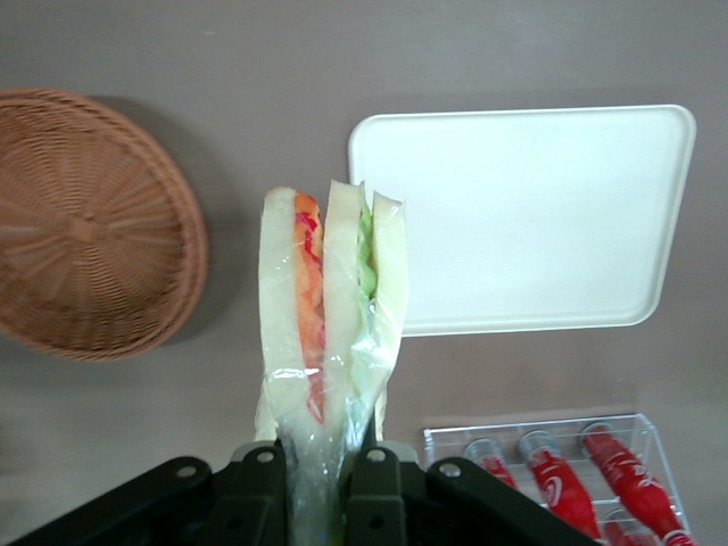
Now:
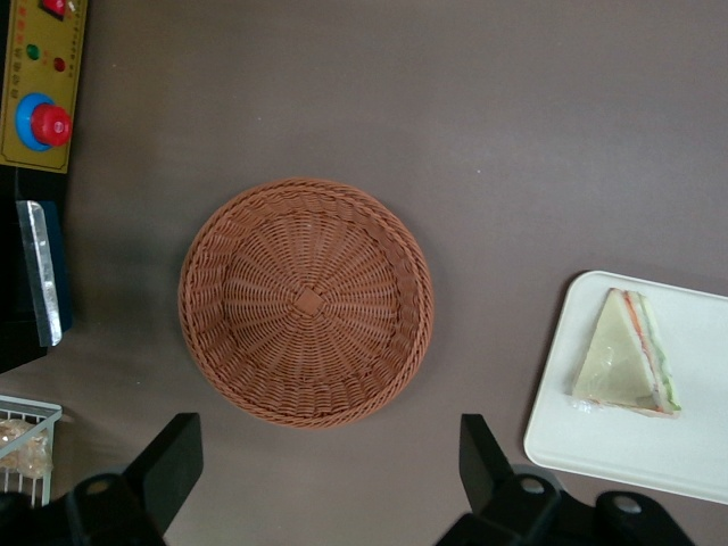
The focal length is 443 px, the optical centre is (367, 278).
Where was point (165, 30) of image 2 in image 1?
out of view
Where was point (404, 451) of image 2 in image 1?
[248, 354]
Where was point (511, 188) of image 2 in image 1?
[252, 43]
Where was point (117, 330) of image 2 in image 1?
out of view
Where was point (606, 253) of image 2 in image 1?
[383, 92]
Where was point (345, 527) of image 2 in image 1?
[221, 437]
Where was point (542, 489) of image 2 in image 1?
on the gripper
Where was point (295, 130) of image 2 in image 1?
out of view
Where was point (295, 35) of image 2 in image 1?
out of view
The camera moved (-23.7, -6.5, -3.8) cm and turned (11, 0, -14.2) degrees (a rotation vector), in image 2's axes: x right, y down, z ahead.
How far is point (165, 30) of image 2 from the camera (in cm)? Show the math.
Match in image 1: out of view, so can't triangulate
Depth ≈ 50.8 cm
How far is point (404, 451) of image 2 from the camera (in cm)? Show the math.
Match in image 1: (248, 354)
Lens distortion: small
Without the rotation = (248, 354) rotated by (-11, 0, 14.2) degrees = (216, 411)
Parallax in x = 216 - 404 = -188 px
Pixels from centre = 216 - 367 = -151 px
Depth = (focal length × move right - pixels from centre × move ahead) / parallax = (443 × (-23.7) - (-151) × (-3.8)) / (-188) = (-10499.1 - 573.8) / (-188) = -11072.9 / (-188) = 58.9 cm
